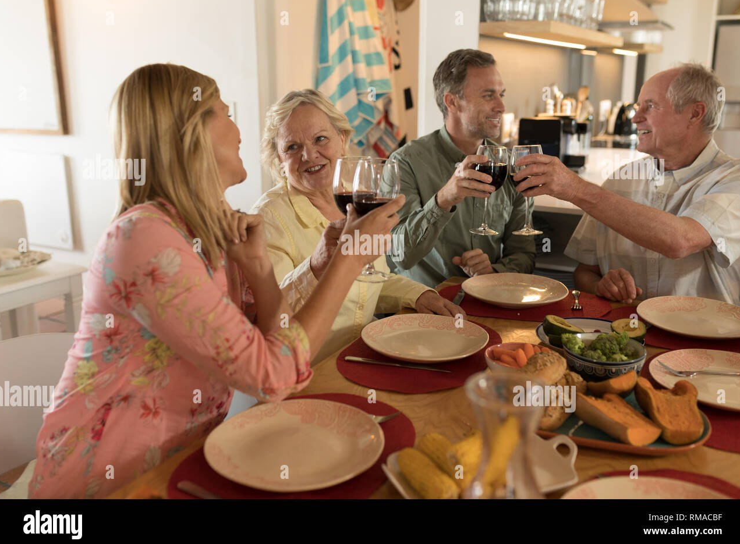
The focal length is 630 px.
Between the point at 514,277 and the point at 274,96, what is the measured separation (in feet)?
5.98

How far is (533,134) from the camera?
3.52 meters

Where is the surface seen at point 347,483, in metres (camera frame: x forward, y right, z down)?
(0.89, -0.03, 0.30)

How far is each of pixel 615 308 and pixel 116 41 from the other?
322 centimetres

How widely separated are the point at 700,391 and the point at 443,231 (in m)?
1.44

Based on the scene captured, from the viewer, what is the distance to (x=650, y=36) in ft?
16.5

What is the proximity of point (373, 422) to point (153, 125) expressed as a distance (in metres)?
0.63

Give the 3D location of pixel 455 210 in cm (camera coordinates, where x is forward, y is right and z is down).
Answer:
(214, 29, -21)

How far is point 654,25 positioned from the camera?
166 inches

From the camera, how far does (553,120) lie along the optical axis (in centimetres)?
345

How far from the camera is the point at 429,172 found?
2486 mm

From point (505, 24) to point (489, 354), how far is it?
245 cm

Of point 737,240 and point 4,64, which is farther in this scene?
point 4,64

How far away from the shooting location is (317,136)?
6.08 feet

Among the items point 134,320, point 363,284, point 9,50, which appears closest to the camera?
point 134,320

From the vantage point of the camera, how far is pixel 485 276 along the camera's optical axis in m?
1.90

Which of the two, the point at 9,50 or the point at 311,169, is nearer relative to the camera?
the point at 311,169

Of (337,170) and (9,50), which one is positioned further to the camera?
(9,50)

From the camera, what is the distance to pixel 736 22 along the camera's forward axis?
520 cm

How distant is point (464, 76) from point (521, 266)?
778 mm

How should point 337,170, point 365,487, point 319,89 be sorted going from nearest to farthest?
point 365,487
point 337,170
point 319,89

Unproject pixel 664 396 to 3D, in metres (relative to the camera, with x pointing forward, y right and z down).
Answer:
(1.05, 0.49, 0.21)

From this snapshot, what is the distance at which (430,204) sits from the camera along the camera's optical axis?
2.10 m
